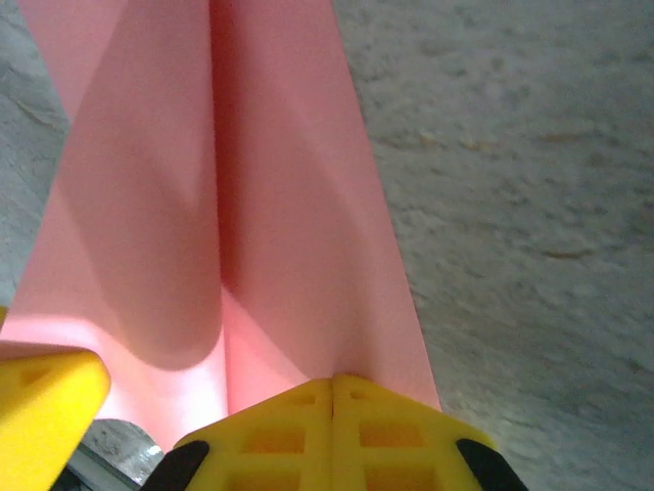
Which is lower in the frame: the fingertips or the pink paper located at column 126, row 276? The fingertips
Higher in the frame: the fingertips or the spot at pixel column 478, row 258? The spot at pixel column 478, row 258
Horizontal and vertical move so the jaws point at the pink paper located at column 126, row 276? Left: 5.1 cm / up: 2.3 cm
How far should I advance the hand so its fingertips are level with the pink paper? 1.7 cm
